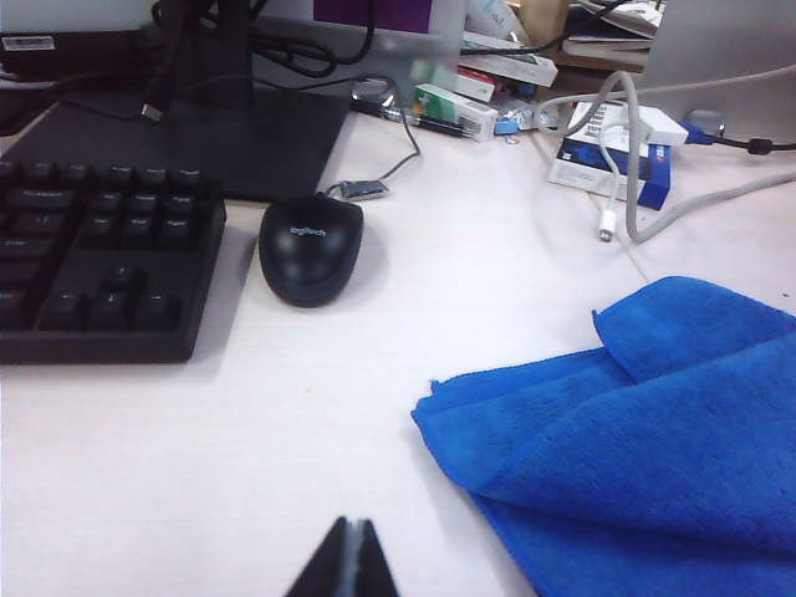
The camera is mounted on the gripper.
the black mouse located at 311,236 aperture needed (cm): 5.7
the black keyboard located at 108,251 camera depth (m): 0.299
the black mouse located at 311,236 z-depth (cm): 32.4
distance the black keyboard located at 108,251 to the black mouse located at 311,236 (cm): 10.6
